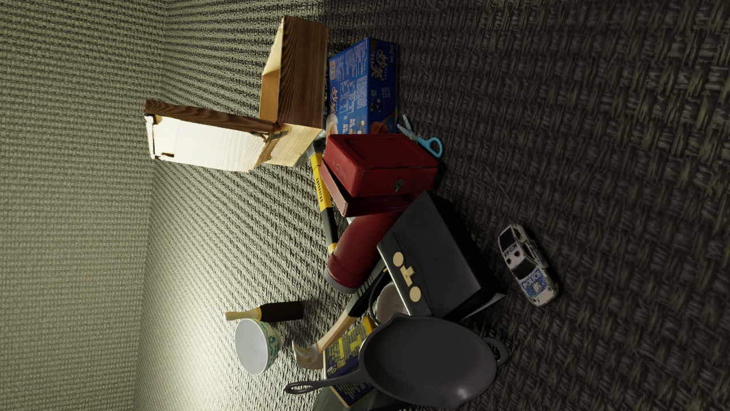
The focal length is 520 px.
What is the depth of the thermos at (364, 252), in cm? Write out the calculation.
Edge pixels: (388, 212), (342, 292)
Physical size across the view ≈ 16.6 cm
Apparent size = sqrt((388 - 342)^2 + (292 - 212)^2) = 92 px
Distance = focal length * physical size / apparent size = 520 * 16.6 / 92 = 93.8 cm
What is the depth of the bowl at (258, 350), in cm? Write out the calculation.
Edge pixels: (255, 320), (255, 375)
Physical size across the view ≈ 14.2 cm
Apparent size = 375 - 320 = 55 px
Distance = focal length * physical size / apparent size = 520 * 14.2 / 55 = 134.3 cm
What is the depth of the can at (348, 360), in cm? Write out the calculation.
Edge pixels: (354, 327), (350, 406)
Physical size across the view ≈ 13.6 cm
Apparent size = sqrt((354 - 350)^2 + (406 - 327)^2) = 79 px
Distance = focal length * physical size / apparent size = 520 * 13.6 / 79 = 89.5 cm
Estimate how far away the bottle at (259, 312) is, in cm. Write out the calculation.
Edge pixels: (224, 316), (303, 310)
Physical size across the view ≈ 18.3 cm
Apparent size = sqrt((303 - 224)^2 + (316 - 310)^2) = 79 px
Distance = focal length * physical size / apparent size = 520 * 18.3 / 79 = 120.5 cm
